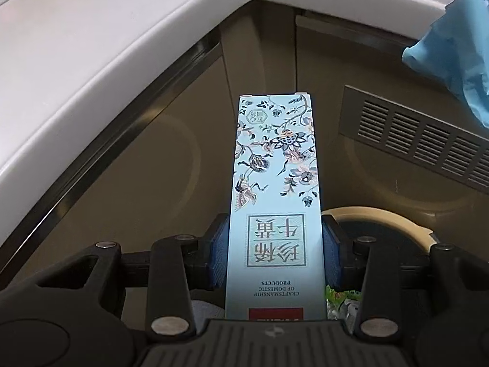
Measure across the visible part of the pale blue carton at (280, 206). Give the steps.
Real span ≈ 3.7 cm
Opposite edges: (231, 206), (319, 206)
Span in the image = 319 − 231 = 88 px
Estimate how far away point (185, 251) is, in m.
0.100
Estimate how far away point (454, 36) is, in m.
0.153
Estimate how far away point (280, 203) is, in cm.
15.2
